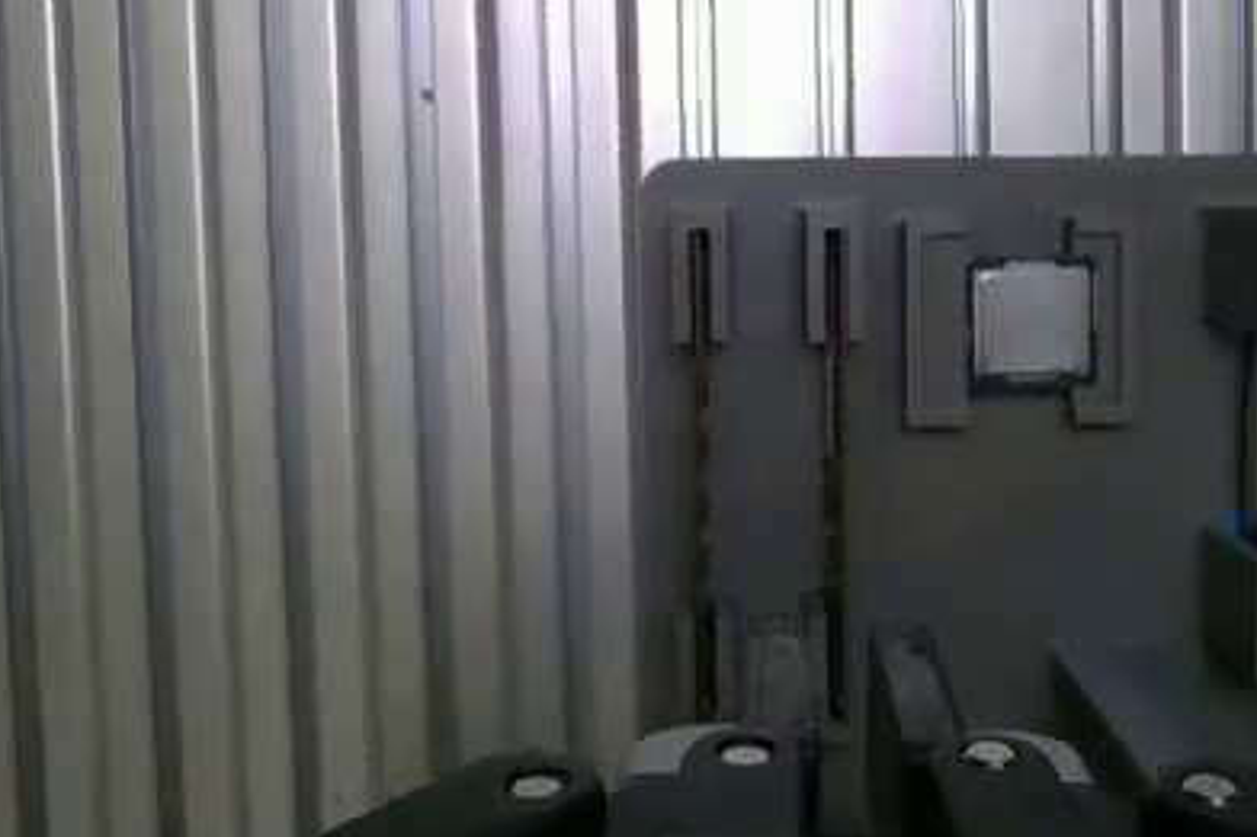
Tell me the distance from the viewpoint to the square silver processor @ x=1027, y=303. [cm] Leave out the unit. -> 34.8
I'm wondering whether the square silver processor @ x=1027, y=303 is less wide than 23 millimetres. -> no
